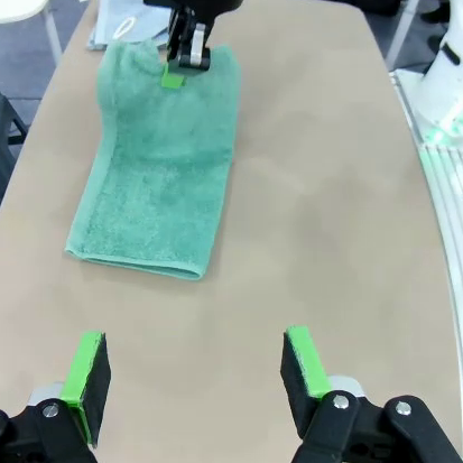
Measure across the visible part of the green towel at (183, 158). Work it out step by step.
Actual size ≈ 18.1 cm
Edges: (100, 143), (229, 167)
Size in pixels = √((229 - 100)² + (167 - 143)²) = 131 px
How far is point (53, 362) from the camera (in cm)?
41.3
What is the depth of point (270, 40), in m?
0.682
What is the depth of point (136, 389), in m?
0.402
